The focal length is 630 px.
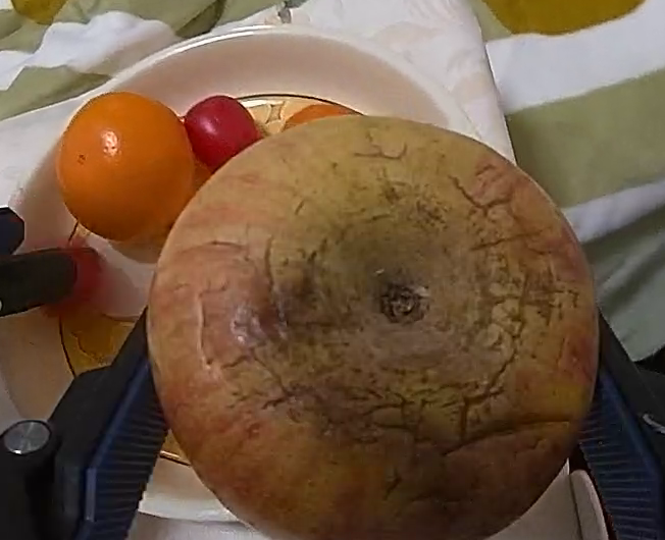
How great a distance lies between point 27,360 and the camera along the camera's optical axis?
0.220 metres

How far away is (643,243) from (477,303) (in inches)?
17.24

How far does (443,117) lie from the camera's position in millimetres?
221

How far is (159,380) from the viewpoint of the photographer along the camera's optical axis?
8.5 centimetres

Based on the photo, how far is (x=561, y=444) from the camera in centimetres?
8.1

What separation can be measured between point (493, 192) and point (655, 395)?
40 millimetres

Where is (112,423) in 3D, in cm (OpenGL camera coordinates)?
(-3.1, -2.2, -8.3)

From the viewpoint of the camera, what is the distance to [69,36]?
0.538 metres

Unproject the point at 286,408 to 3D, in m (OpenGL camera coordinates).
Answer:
(-0.006, -0.016, -0.073)

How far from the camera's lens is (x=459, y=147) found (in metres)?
0.090

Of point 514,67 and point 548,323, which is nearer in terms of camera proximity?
point 548,323

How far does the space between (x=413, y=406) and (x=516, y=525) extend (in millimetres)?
137

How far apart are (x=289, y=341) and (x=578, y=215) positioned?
377mm

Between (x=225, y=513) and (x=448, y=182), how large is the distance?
5.36 inches

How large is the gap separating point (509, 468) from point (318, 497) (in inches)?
0.95

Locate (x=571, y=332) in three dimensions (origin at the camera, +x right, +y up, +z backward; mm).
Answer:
(33, -10, -82)

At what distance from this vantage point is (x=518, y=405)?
0.076 m

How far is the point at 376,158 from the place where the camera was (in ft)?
0.283

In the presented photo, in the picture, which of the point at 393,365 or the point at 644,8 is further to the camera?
the point at 644,8

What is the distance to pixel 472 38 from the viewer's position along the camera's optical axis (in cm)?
26.2

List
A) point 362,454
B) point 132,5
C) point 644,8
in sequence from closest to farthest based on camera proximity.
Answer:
point 362,454 < point 644,8 < point 132,5

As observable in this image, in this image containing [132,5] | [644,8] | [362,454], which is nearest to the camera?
[362,454]

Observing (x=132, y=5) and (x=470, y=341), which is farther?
(x=132, y=5)
